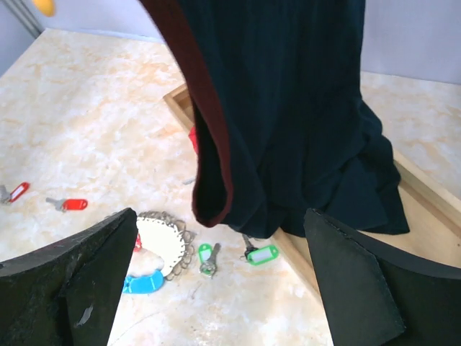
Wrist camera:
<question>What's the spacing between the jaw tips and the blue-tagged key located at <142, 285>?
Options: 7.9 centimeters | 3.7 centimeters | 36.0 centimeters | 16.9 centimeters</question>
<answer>36.0 centimeters</answer>
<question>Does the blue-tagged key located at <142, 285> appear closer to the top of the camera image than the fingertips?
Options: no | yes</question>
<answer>no</answer>
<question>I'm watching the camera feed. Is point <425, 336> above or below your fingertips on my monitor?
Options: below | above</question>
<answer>below</answer>
